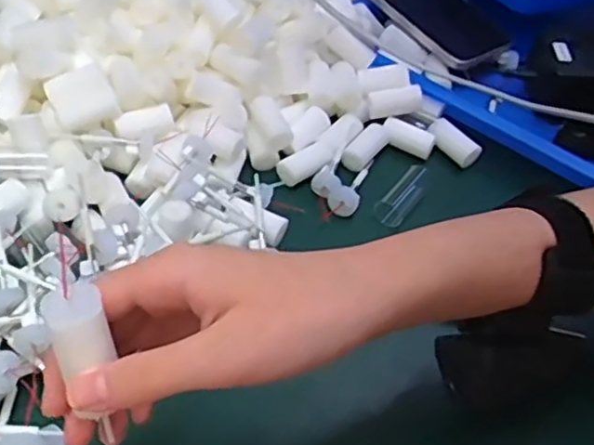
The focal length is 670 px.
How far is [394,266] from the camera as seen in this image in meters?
0.260

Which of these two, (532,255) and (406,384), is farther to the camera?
(406,384)

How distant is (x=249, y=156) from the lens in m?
0.493

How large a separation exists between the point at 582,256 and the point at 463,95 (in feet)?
0.852

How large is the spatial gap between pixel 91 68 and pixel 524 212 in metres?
0.314

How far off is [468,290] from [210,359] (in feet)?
0.361

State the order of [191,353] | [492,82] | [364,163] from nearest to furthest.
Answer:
[191,353]
[364,163]
[492,82]

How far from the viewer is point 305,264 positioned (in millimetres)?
253

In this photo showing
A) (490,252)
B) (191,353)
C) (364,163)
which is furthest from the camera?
(364,163)

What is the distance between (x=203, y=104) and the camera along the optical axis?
49.5 centimetres

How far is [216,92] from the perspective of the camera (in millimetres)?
489

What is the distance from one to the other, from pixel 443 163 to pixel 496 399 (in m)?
0.233

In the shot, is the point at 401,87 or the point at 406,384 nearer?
the point at 406,384

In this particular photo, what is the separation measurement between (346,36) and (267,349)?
13.91 inches

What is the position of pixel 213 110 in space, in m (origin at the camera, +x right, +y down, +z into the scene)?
(-0.062, -0.083, 0.492)

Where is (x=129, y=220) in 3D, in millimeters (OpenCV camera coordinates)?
(-104, -1, 411)

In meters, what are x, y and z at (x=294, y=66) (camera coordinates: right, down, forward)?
(-0.002, -0.121, 0.518)

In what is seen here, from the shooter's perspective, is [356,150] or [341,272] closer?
[341,272]

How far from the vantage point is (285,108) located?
522 millimetres

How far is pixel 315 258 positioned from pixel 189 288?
5.0 centimetres

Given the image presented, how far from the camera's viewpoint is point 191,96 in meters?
0.492

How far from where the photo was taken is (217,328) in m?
0.238

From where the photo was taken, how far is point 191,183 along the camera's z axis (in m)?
0.433
